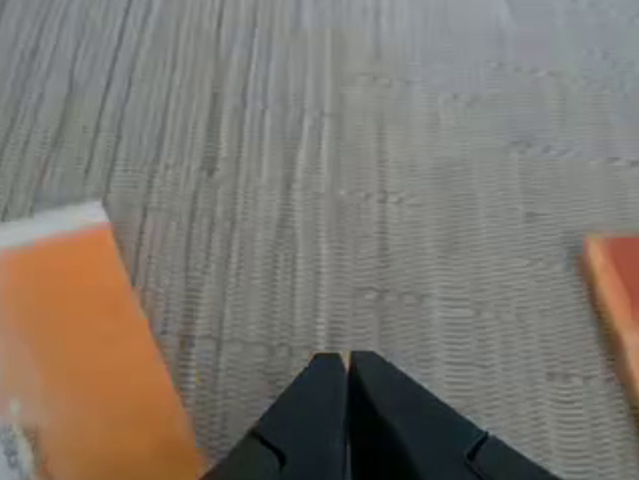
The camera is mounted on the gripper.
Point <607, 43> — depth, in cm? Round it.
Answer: Point <607, 43> sits about 19 centimeters away.
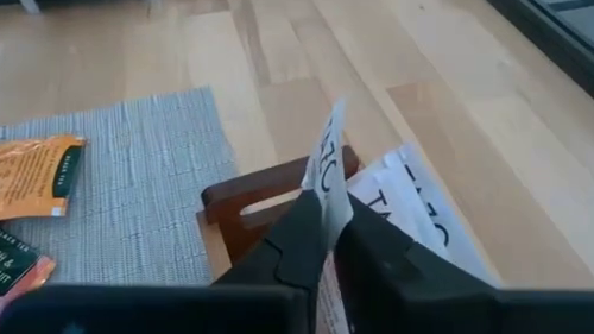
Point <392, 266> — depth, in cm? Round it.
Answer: Point <392, 266> sits about 7 centimeters away.
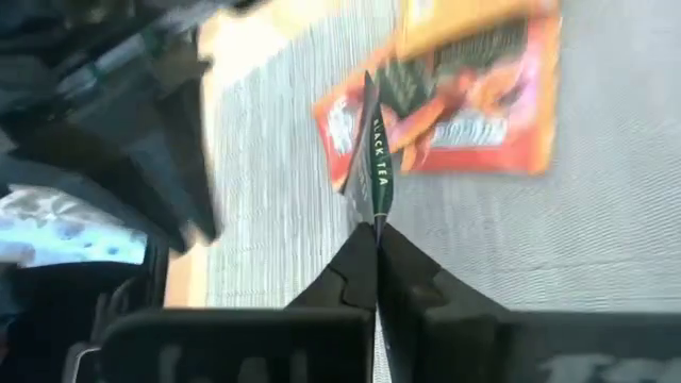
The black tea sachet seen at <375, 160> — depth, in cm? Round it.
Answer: The black tea sachet seen at <375, 160> sits about 12 centimeters away.
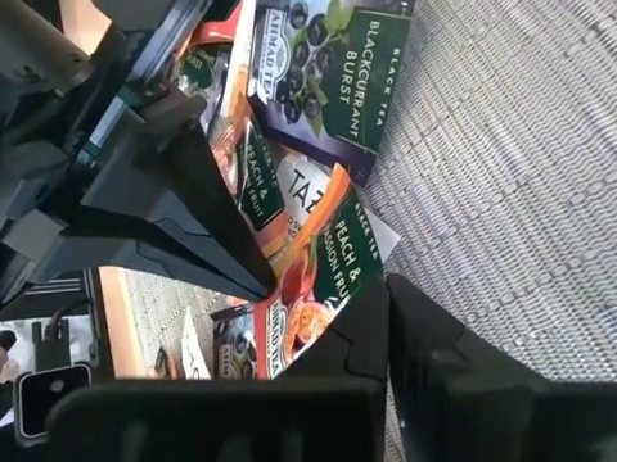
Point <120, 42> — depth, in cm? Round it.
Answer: Point <120, 42> sits about 13 centimeters away.
